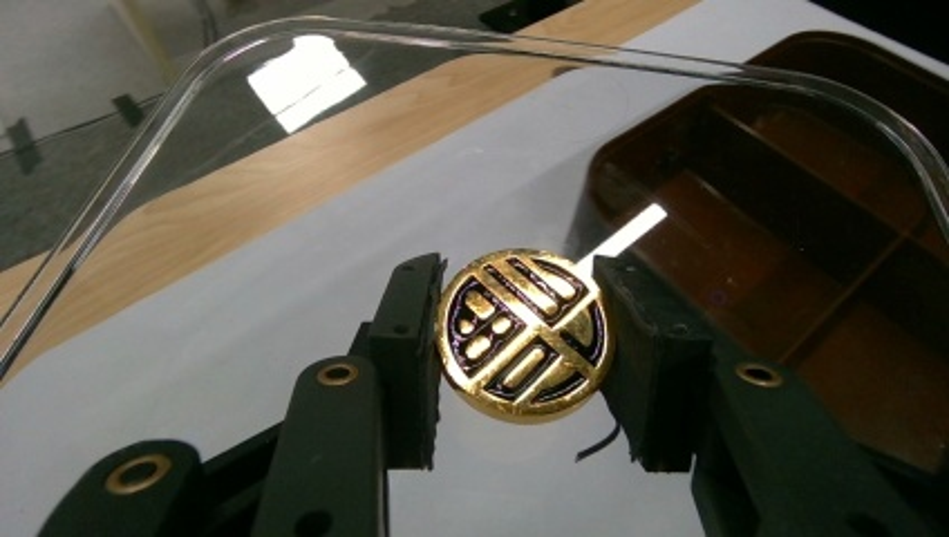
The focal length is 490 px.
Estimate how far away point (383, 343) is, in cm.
7.5
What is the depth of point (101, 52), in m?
1.169
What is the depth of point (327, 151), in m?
0.342
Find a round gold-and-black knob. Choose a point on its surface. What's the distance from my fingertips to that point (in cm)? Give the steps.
Where the fingertips would meet: at (516, 301), depth ≈ 11.4 cm
Round gold-and-black knob: at (522, 334), depth ≈ 9.0 cm
Forward = object depth − fingertip depth = 9.0 − 11.4 = -2.4 cm
Right of the fingertips ≈ -0.1 cm
Down from the fingertips ≈ 0.5 cm
Distance = √(forward² + right² + down²) = √((-2.4)² + (-0.1)² + 0.5²) = 2.5 cm
